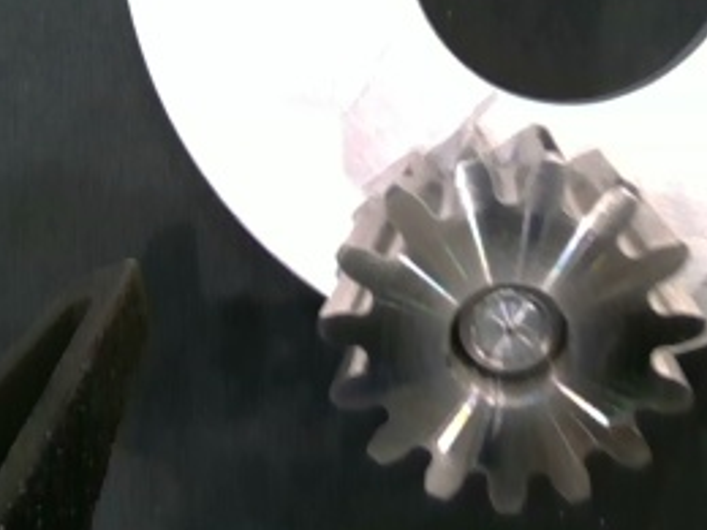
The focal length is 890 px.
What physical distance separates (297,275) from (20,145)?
0.05m

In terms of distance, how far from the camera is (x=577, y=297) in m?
0.11

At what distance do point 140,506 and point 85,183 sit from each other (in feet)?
0.21

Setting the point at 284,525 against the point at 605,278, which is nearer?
the point at 605,278

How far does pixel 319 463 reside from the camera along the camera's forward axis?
0.538 ft

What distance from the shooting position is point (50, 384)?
0.10 metres

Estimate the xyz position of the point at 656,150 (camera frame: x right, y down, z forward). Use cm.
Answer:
(4.7, -1.8, 13.7)

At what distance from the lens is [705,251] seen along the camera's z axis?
0.14 metres

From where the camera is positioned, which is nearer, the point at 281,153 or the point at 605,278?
the point at 605,278

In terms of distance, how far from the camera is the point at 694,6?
0.14 metres

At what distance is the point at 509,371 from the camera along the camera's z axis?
0.11 m

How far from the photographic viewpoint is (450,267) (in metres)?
0.11

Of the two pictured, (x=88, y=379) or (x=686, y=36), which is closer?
(x=88, y=379)

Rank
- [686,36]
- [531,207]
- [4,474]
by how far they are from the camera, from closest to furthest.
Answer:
[4,474] → [531,207] → [686,36]

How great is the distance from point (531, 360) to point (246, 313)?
6.5cm

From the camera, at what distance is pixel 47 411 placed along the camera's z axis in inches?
3.72

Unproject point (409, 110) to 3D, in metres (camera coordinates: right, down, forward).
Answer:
(0.009, -0.024, 0.140)

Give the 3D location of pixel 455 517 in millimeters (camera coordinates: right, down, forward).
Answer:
(19, 48, 164)

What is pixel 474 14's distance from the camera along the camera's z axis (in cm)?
14.0

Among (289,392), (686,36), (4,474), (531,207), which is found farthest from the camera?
(289,392)

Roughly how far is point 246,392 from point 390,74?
0.207 feet

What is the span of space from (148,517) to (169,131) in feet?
0.25

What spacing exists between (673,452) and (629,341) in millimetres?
60
